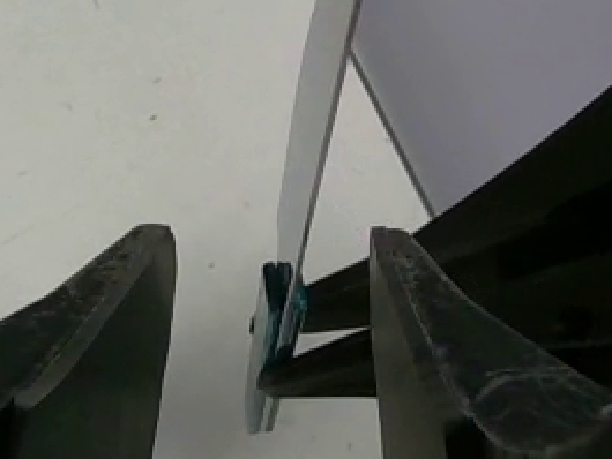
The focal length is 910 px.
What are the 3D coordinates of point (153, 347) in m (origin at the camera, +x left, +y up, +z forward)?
(0.022, -0.017, 0.134)

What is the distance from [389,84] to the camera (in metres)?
0.688

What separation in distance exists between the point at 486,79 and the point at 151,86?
0.287 m

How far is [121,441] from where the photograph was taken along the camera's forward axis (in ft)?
0.371

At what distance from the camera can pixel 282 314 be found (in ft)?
0.719

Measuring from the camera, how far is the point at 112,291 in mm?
112

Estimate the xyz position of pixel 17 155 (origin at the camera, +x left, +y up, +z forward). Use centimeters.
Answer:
(12.4, 3.2, 38.7)

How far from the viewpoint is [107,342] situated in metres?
0.104

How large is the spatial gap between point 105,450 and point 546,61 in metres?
0.572

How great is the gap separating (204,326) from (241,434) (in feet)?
0.184

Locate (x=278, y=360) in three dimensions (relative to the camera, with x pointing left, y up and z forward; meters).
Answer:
(0.007, -0.032, 0.229)

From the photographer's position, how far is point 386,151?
617 mm

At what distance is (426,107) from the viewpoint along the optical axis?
68.3 cm

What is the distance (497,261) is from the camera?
215mm

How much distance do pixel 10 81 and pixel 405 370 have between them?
0.335 m

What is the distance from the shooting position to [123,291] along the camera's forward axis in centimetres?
11.3
